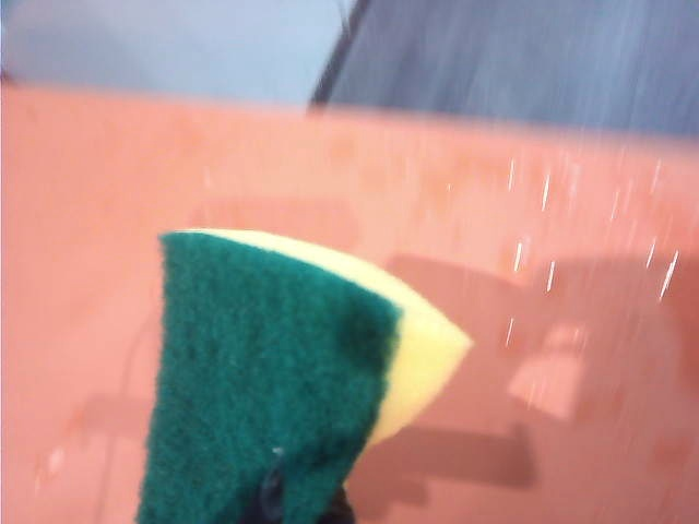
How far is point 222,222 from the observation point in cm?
26.8

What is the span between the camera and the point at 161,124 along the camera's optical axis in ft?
1.03

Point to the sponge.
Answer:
[273, 383]

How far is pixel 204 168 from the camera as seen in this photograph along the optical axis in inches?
11.31

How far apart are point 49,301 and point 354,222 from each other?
7.06 inches

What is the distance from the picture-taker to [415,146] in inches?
9.90

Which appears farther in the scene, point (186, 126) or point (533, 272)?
point (186, 126)

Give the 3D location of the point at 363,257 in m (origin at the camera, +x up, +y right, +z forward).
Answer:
(0.002, 0.004, 0.235)

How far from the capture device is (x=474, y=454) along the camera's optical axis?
18.8cm

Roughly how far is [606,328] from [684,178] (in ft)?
0.24

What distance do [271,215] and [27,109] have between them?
239 millimetres

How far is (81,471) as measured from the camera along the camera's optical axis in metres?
0.23

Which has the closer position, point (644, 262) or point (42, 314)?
point (644, 262)

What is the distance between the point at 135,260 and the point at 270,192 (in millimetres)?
84

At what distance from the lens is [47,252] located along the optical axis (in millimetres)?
296

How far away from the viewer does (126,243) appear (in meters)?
0.28

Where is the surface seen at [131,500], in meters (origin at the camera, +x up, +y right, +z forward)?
(-0.105, -0.098, 0.218)
